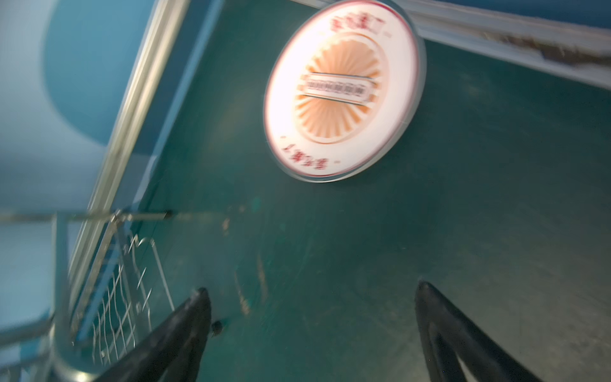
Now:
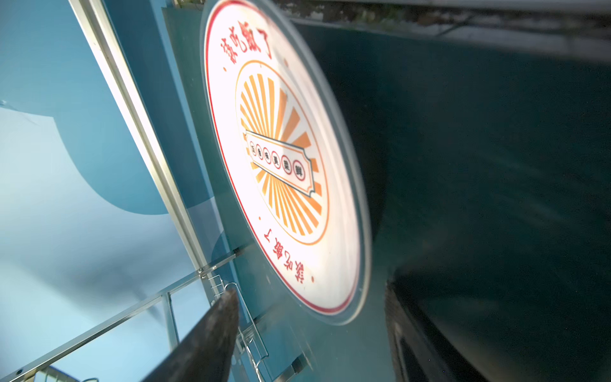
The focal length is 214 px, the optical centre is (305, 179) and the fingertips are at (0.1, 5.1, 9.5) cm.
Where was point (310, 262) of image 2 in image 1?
[338, 153]
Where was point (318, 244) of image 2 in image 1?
[354, 136]
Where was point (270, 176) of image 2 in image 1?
[321, 100]
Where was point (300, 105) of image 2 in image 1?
[384, 56]
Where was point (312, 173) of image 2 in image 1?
[372, 90]
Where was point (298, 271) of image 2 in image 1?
[320, 163]
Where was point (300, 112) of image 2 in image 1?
[383, 59]
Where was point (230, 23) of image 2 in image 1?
[353, 11]
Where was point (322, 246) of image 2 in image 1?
[358, 136]
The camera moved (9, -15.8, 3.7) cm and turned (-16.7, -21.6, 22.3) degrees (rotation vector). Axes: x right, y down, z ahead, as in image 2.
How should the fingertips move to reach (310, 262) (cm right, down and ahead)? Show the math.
In image 1: (338, 153)
Lens distortion: small
Without the rotation = (338, 153) rotated by (16.7, 21.6, -22.3) degrees = (406, 46)
Disparity in y = 46 - 262 = -216 px
Pixels from centre = 46 - 179 = -133 px
Depth = (focal length * move down - pixels from centre * move ahead) / disparity = (214 * (-15.8) - (-133) * 3.7) / (-216) = (-3381.2 - (-492.1)) / (-216) = -2889.1 / (-216) = 13.4 cm
Right of the camera ~ 0.3 cm
Down from the camera ~ 4.9 cm
From the fingertips = (right, down, depth) - fingertips = (0.3, 4.9, 13.4) - (0.1, 5.1, 9.5) = (0.2, -0.2, 3.9) cm
Would the fingertips close on that exact spot? no
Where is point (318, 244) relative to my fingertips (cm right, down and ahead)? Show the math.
In image 1: (354, 136)
Lens distortion: small
Without the rotation = (354, 136) rotated by (16.7, 21.6, -22.3) degrees = (421, 11)
Disparity in y = 11 - 244 = -233 px
Pixels from centre = 11 - 179 = -168 px
Depth = (focal length * move down - pixels from centre * move ahead) / disparity = (214 * (-15.8) - (-168) * 3.7) / (-233) = (-3381.2 - (-621.6)) / (-233) = -2759.6 / (-233) = 11.8 cm
Right of the camera ~ 0.7 cm
Down from the camera ~ 3.4 cm
From the fingertips = (right, down, depth) - fingertips = (0.7, 3.4, 11.8) - (0.1, 5.1, 9.5) = (0.6, -1.7, 2.3) cm
Would the fingertips close on that exact spot? no
